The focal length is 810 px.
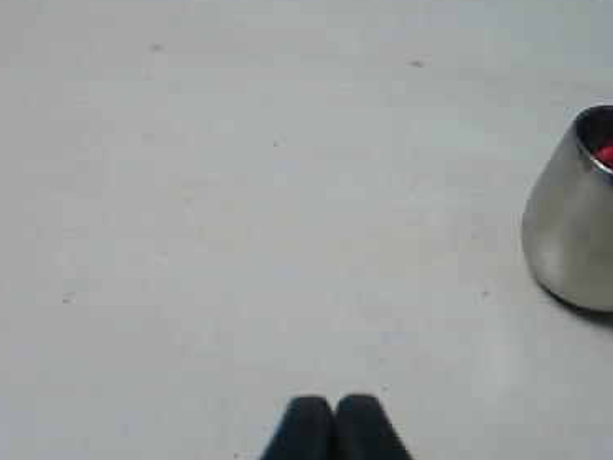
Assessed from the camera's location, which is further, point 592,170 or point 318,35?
point 318,35

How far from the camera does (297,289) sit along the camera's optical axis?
14.74 inches

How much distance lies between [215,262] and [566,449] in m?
0.173

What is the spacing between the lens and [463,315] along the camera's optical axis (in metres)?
0.381

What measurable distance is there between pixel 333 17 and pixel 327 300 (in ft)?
0.964

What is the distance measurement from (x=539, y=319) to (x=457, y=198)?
94mm

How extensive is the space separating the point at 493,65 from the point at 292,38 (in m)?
0.149

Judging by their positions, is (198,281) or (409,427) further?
(198,281)

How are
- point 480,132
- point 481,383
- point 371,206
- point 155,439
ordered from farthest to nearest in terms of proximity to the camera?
1. point 480,132
2. point 371,206
3. point 481,383
4. point 155,439

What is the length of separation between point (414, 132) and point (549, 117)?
4.27 inches

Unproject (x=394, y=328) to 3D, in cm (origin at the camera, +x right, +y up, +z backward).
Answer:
(4.0, -4.5, -36.6)

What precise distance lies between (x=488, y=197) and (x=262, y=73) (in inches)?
6.52

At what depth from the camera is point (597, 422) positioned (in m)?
0.343

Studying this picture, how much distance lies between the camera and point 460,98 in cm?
54.4

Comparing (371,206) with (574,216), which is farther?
(371,206)

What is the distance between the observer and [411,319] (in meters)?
0.373

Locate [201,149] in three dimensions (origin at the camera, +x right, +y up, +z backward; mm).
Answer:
(-57, 44, -444)

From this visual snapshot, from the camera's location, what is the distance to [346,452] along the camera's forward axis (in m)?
0.098

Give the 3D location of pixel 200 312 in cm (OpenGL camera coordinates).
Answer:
(-4.6, -3.6, -35.2)

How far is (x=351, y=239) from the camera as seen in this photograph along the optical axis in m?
0.410

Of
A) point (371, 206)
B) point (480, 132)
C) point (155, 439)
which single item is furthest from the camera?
point (480, 132)

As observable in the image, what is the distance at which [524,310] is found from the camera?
1.283 ft

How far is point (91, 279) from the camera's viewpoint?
0.356 m
